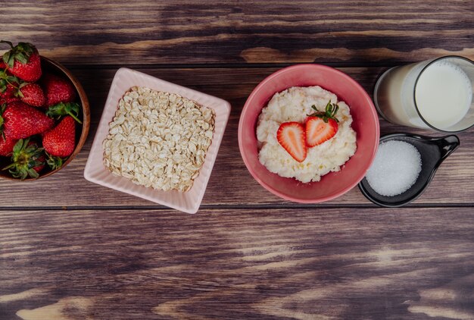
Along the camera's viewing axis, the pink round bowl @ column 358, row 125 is 65 cm out.
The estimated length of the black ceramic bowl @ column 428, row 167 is 11 cm.
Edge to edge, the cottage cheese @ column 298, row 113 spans 10 cm.
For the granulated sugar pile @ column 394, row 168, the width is 6 cm.
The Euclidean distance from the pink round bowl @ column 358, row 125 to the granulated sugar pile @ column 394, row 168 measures 7 cm.
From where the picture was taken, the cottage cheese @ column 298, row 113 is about 65 cm away.
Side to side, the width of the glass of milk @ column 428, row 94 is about 7 cm.
